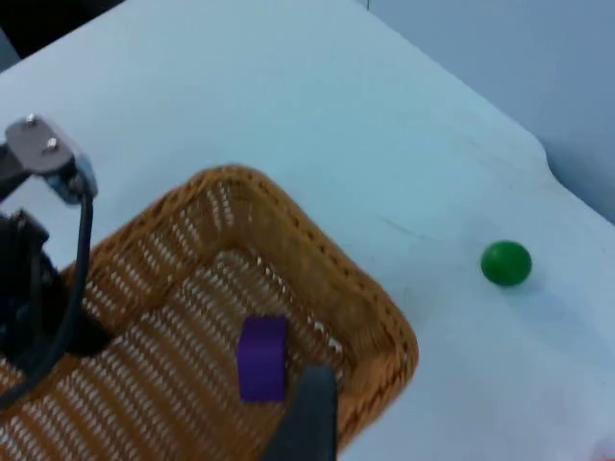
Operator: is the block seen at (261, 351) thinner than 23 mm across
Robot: No.
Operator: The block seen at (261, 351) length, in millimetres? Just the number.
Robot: 71
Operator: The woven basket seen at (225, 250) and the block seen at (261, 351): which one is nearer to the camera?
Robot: block
